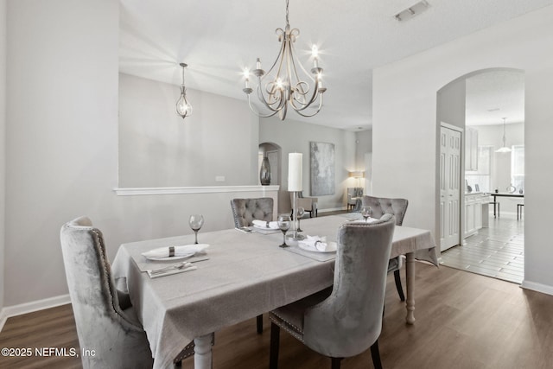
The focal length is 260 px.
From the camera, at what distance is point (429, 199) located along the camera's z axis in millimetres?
3508

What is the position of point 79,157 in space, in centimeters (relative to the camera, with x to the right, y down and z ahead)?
(-185, -25, 248)

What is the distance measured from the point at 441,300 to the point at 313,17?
315cm

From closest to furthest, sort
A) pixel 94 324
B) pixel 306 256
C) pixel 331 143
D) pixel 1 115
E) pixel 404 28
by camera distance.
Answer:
pixel 94 324 < pixel 306 256 < pixel 1 115 < pixel 404 28 < pixel 331 143

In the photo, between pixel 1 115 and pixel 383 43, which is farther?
pixel 383 43

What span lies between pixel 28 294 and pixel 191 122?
12.3ft

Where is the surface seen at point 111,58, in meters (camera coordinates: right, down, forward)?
(-1.66, -1.26, 2.64)

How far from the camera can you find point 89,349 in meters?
1.10

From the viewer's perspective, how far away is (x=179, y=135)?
5.15 metres

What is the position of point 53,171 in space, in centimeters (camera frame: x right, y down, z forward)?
(-201, -12, 238)

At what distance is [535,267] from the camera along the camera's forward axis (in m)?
2.69

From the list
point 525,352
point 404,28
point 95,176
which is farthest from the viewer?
point 404,28

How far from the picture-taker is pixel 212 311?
0.99m

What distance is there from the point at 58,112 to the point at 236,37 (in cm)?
211

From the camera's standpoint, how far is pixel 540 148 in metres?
2.68

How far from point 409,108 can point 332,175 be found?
5392 mm

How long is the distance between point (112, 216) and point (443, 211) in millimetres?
4398

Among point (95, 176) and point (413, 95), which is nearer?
point (95, 176)

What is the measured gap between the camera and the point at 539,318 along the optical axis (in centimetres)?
215

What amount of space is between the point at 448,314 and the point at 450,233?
7.84ft

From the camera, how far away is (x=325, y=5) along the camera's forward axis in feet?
8.73

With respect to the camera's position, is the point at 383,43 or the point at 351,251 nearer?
the point at 351,251

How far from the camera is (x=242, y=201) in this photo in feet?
8.54
